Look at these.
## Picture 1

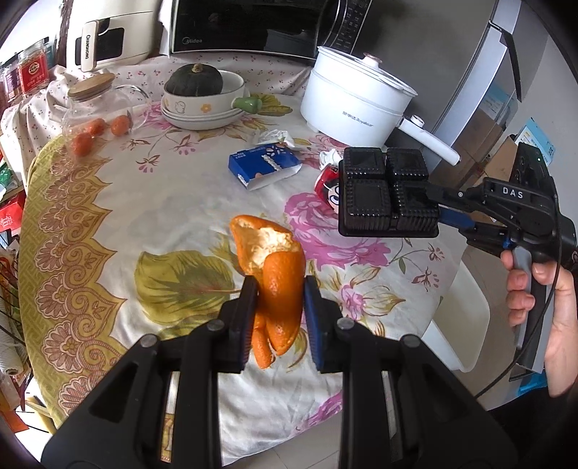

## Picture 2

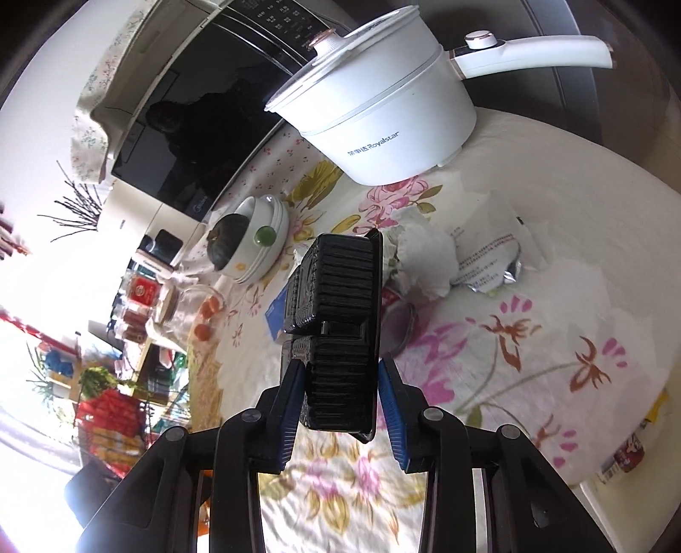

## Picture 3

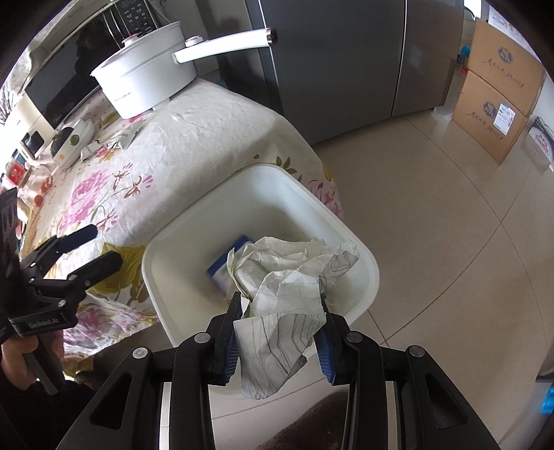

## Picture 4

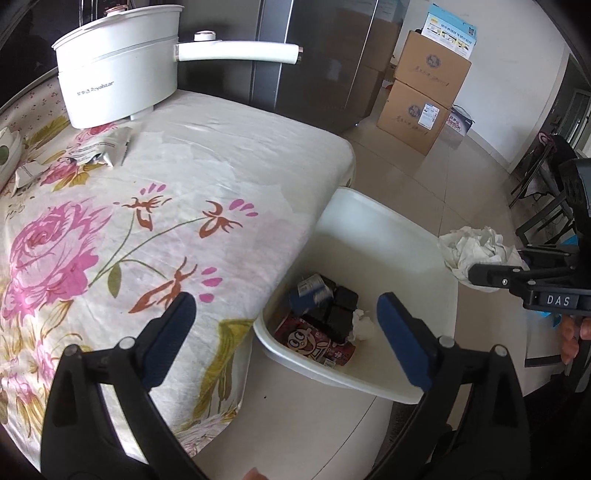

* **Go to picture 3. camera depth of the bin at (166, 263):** 0.269 meters
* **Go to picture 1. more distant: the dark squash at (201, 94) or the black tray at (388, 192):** the dark squash
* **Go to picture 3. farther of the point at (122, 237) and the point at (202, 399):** the point at (122, 237)
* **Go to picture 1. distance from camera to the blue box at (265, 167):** 0.290 meters
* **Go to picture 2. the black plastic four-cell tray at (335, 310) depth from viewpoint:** 0.123 meters
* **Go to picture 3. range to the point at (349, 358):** 0.068 meters
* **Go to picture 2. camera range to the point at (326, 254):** 0.129 meters
